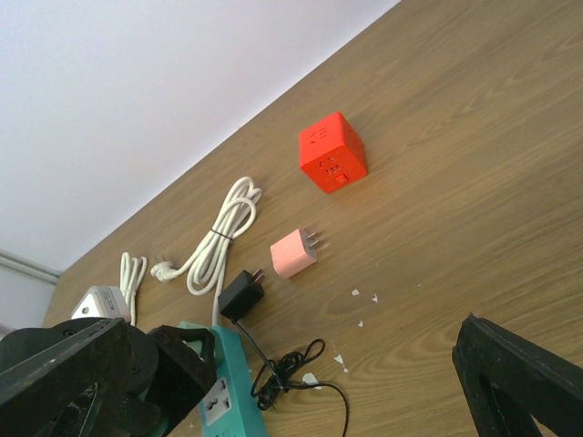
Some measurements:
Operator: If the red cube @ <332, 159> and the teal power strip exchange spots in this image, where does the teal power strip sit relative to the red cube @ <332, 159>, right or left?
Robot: right
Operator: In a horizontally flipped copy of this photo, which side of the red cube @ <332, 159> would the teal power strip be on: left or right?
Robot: right
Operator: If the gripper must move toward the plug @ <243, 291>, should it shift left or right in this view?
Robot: left
